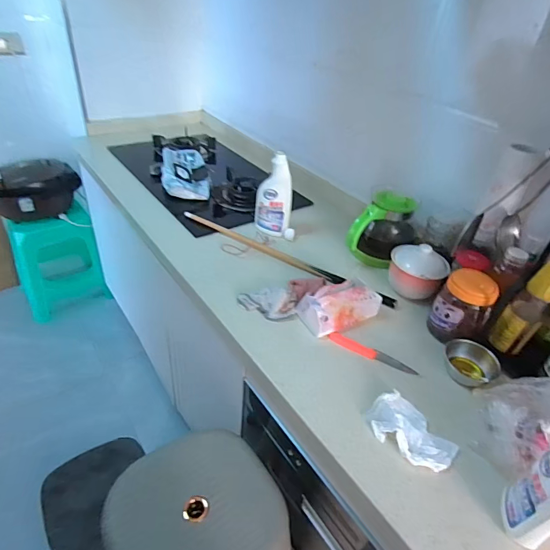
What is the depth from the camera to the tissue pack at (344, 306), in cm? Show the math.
Edge pixels: (304, 325), (374, 291)
Physical span parallel to the image plane ≈ 16.2 cm
Span in pixels = √((374 − 304)² + (325 − 291)²) = 78 px
Focal length ≈ 390 px
Distance from the camera = focal length × physical span ÷ span in pixels = 390 × 16.2 ÷ 78 = 81.0 cm
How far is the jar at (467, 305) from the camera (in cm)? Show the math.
Edge pixels: (484, 272), (440, 342)
Physical span parallel to the image plane ≈ 16.5 cm
Span in pixels = √((484 − 440)² + (342 − 272)²) = 83 px
Distance from the camera = focal length × physical span ÷ span in pixels = 390 × 16.5 ÷ 83 = 77.5 cm
